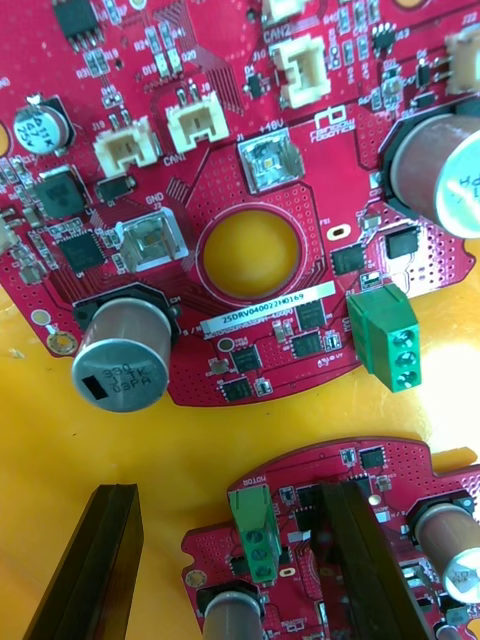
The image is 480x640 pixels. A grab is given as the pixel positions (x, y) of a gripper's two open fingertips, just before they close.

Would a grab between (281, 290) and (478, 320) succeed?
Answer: Yes

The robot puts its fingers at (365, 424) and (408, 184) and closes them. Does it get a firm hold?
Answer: No

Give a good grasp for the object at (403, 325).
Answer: [[300, 337], [449, 317]]

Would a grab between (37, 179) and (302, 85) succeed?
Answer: No

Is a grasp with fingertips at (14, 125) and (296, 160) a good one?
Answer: No

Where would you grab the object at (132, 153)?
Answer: [[122, 24], [193, 220]]

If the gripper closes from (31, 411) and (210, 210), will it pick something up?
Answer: Yes

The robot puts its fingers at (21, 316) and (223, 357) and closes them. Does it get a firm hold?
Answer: Yes

